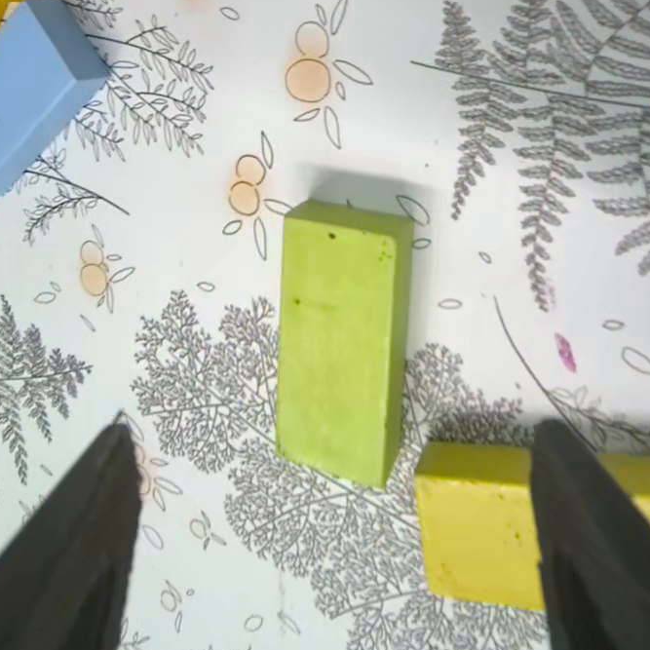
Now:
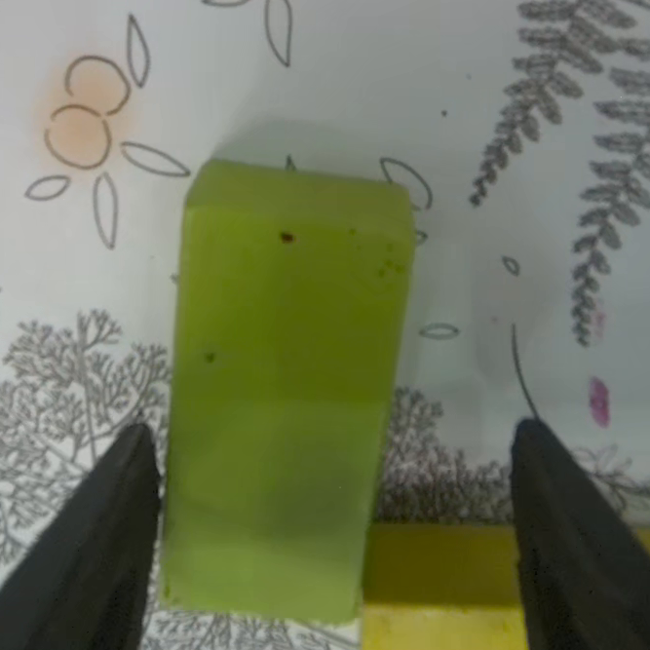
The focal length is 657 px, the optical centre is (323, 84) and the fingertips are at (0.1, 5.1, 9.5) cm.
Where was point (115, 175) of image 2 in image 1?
[263, 218]
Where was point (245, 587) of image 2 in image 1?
[324, 455]
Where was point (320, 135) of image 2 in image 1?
[362, 185]
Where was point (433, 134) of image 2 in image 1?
[423, 178]
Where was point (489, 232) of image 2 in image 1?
[467, 236]
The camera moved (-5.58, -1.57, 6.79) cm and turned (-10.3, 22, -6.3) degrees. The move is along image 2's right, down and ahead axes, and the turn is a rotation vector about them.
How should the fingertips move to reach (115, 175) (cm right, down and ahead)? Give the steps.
In image 1: (263, 218)
Lens distortion: small
With the camera's turn undone = (263, 218) rotated by (10.3, -22, 6.3) degrees = (-21, 83)
Disparity in x = -21 - 115 = -136 px
Pixels from centre = -21 - 323 = -344 px
Depth = (focal length * move right - pixels from centre * move ahead) / disparity = (657 * (-5.58) - (-344) * 6.79) / (-136) = (-3666.06 - (-2335.76)) / (-136) = -1330.3 / (-136) = 9.8 cm
Right of the camera = (x - centre x) * depth / focal length = (115 - 323) * 9.8 / 657 = -3.1 cm
Down from the camera = (y - centre y) * depth / focal length = (175 - 84) * 9.8 / 657 = 1.4 cm
Offset = (right, down, depth) - fingertips = (-3.1, 1.4, 9.8) - (0.1, 5.1, 9.5) = (-3.2, -3.7, 0.3) cm
Would the fingertips close on that exact spot? no
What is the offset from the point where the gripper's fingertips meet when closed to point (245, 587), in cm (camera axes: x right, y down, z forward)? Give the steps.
In image 1: (324, 455)
Lens distortion: small
With the camera's turn undone = (324, 455) rotated by (10.3, -22, 6.3) degrees = (34, 319)
Disparity in y = 319 - 587 = -268 px
Pixels from centre = 319 - 84 = 235 px
Depth = (focal length * move down - pixels from centre * move ahead) / disparity = (657 * (-1.57) - 235 * 6.79) / (-268) = (-1031.49 - 1595.65) / (-268) = -2627.14 / (-268) = 9.8 cm
Right of the camera ~ -1.2 cm
Down from the camera ~ 7.0 cm
Offset = (right, down, depth) - fingertips = (-1.2, 7.0, 9.8) - (0.1, 5.1, 9.5) = (-1.3, 1.9, 0.3) cm
Would the fingertips close on that exact spot? no
